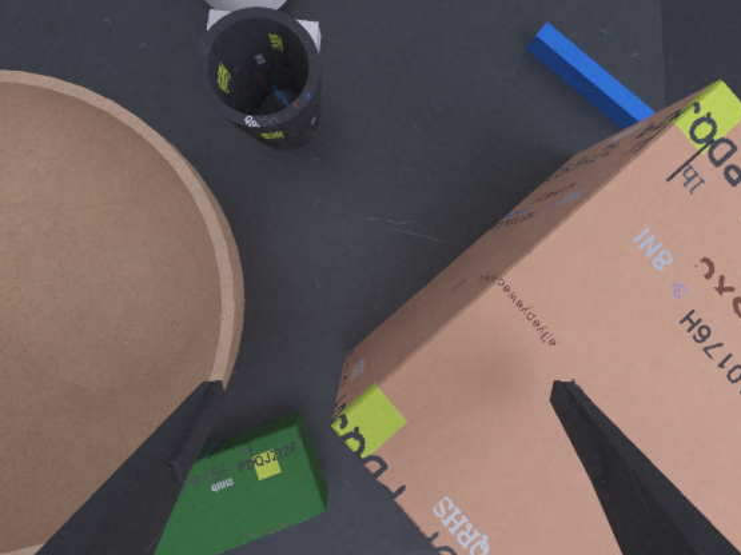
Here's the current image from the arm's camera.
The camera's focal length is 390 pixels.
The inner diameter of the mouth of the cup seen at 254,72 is 4cm.
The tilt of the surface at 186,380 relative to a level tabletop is 49 degrees.
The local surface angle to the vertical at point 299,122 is 5 degrees.
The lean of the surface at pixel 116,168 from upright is 40 degrees.
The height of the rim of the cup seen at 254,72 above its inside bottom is 5cm.
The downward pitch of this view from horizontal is 88 degrees.
